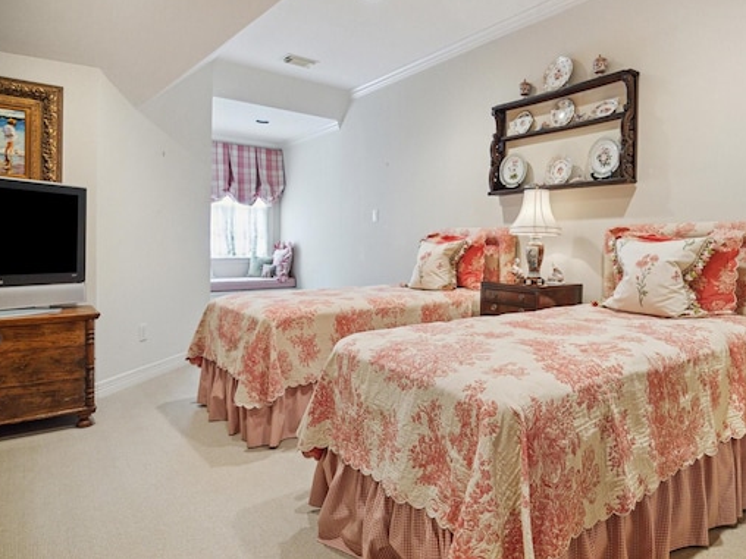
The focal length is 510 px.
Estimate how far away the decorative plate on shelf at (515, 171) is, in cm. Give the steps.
Edge pixels: (512, 153), (512, 188)
True size ≈ 26.1 cm
Size in pixels = 188 - 153 = 35 px
Distance from the camera = focal length * true size / size in pixels = 510 * 26.1 / 35 = 380.3 cm
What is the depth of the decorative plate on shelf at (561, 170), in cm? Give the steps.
Edge pixels: (559, 156), (559, 185)
True size ≈ 19.6 cm
Size in pixels = 185 - 156 = 29 px
Distance from the camera = focal length * true size / size in pixels = 510 * 19.6 / 29 = 344.7 cm
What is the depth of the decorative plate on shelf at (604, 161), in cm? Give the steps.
Edge pixels: (604, 137), (604, 179)
True size ≈ 26.4 cm
Size in pixels = 179 - 137 = 42 px
Distance from the camera = focal length * true size / size in pixels = 510 * 26.4 / 42 = 320.6 cm
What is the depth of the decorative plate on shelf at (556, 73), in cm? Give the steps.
Edge pixels: (568, 56), (546, 91)
True size ≈ 27.9 cm
Size in pixels = sqrt((568 - 546)^2 + (91 - 56)^2) = 41 px
Distance from the camera = focal length * true size / size in pixels = 510 * 27.9 / 41 = 347.0 cm
